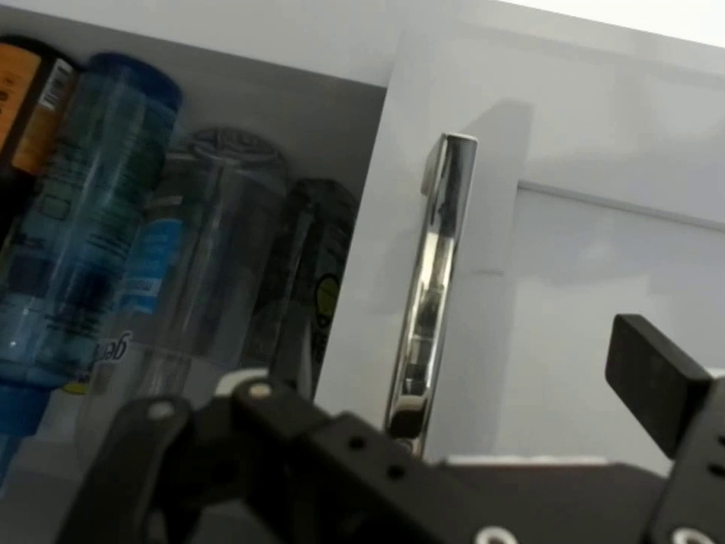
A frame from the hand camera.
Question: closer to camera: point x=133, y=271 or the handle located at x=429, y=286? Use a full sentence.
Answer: Of point x=133, y=271 and the handle located at x=429, y=286, the shallower in depth is the handle located at x=429, y=286.

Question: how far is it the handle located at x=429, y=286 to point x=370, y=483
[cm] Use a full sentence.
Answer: The actual distance between the handle located at x=429, y=286 and point x=370, y=483 is close to 10 centimeters.

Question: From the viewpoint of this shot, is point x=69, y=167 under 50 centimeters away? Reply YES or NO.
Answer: YES

